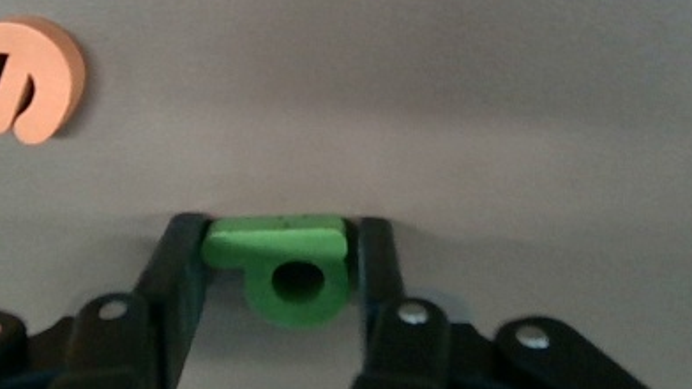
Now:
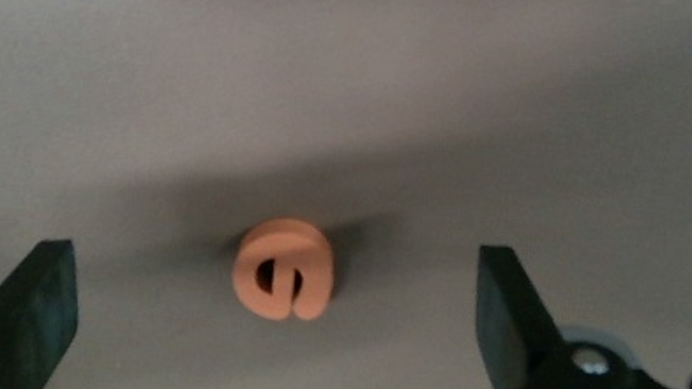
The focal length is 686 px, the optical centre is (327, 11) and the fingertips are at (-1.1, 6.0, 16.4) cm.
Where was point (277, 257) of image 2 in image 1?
[12, 54]
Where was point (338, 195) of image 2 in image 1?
[114, 9]
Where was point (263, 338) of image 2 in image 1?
out of view
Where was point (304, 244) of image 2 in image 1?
[49, 48]
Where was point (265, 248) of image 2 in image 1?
[2, 39]
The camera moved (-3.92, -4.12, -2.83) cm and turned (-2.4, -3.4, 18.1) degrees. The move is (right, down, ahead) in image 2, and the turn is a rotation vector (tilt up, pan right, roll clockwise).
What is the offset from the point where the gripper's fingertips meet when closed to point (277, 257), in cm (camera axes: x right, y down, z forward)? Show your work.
Match in image 1: (12, 54)
Lens distortion: small
Corrected for the turn = (12, 54) rotated by (2.4, 3.4, -18.1) degrees = (84, 112)
Disparity in x = 84 - 277 = -193 px
Pixels from centre = 84 - 327 = -243 px
Depth = (focal length * move right - pixels from centre * move ahead) / disparity = (686 * (-3.92) - (-243) * (-2.83)) / (-193) = (-2689.12 - 687.69) / (-193) = -3376.81 / (-193) = 17.5 cm
Right of the camera = (x - centre x) * depth / focal length = (277 - 327) * 17.5 / 686 = -1.3 cm
Down from the camera = (y - centre y) * depth / focal length = (257 - 11) * 17.5 / 686 = 6.3 cm
From the fingertips = (right, down, depth) - fingertips = (-1.3, 6.3, 17.5) - (-1.1, 6.0, 16.4) = (-0.2, 0.3, 1.1) cm
Between the fingers? maybe
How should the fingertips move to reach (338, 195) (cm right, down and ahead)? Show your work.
Match in image 1: (114, 9)
Lens distortion: small
Corrected for the turn = (114, 9) rotated by (2.4, 3.4, -18.1) degrees = (163, 40)
Disparity in x = 163 - 338 = -175 px
Pixels from centre = 163 - 327 = -164 px
Depth = (focal length * move right - pixels from centre * move ahead) / disparity = (686 * (-3.92) - (-164) * (-2.83)) / (-175) = (-2689.12 - 464.12) / (-175) = -3153.24 / (-175) = 18.0 cm
Right of the camera = (x - centre x) * depth / focal length = (338 - 327) * 18.0 / 686 = 0.3 cm
Down from the camera = (y - centre y) * depth / focal length = (195 - 11) * 18.0 / 686 = 4.8 cm
From the fingertips = (right, down, depth) - fingertips = (0.3, 4.8, 18.0) - (-1.1, 6.0, 16.4) = (1.4, -1.2, 1.6) cm
Between the fingers? no
